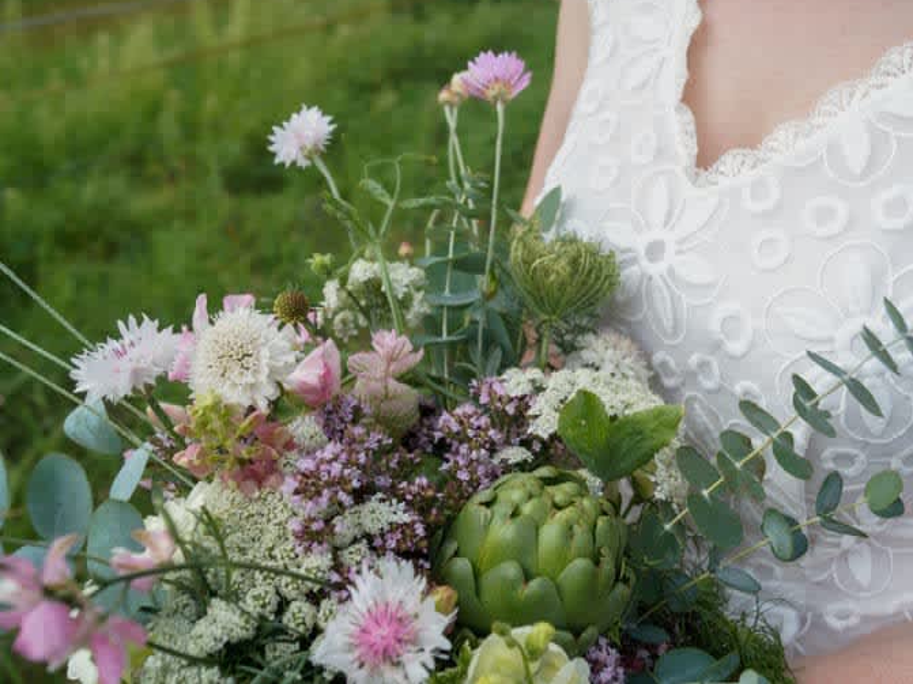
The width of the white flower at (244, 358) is 4.9 centimetres.
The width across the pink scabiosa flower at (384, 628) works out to 4.9 centimetres.
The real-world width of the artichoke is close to 8.0 centimetres.
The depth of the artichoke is 72.9 centimetres.
